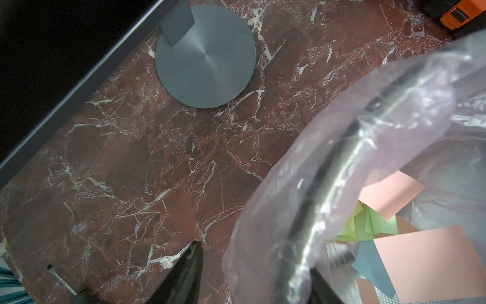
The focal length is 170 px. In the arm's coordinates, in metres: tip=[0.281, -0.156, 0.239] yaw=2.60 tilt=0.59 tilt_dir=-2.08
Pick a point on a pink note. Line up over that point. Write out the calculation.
Pink note: at (387, 195)
Spot straight below the gripper: (245, 195)
Offset right in the picture: about 0.161 m
Offset up in the picture: about 0.015 m
Picture right, in the arm's axes = (cos(yaw), sin(yaw)) = (cos(2.60), sin(2.60)) = (-0.857, 0.516)
Picture up, in the arm's axes = (-sin(yaw), cos(yaw)) = (-0.516, -0.857)
Move = offset right * picture right + offset up * picture up = 0.161 * (-0.857, 0.516) + 0.015 * (-0.516, -0.857) = (-0.146, 0.070) m
Goal = tip + move = (0.281, -0.156) + (-0.146, 0.070) = (0.135, -0.086) m
Distance to move = sqrt((-0.146)^2 + 0.070^2) = 0.162 m
Lined up already (within 0.02 m)? 0.162 >= 0.02, so no
